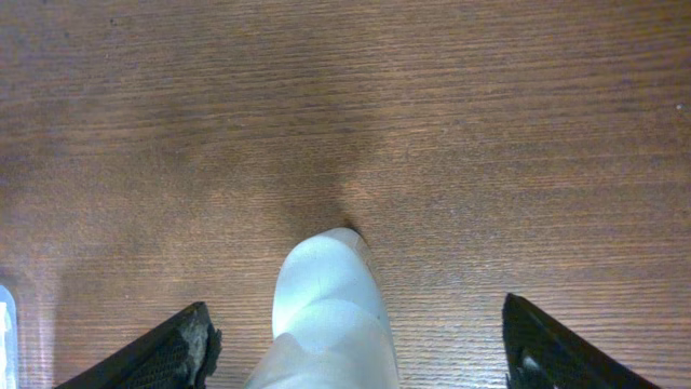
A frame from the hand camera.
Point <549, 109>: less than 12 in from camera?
yes
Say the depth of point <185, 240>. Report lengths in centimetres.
19.5
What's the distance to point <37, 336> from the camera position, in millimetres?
199
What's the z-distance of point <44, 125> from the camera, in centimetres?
20.6
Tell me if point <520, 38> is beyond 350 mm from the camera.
no
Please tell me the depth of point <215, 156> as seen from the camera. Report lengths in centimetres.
19.6
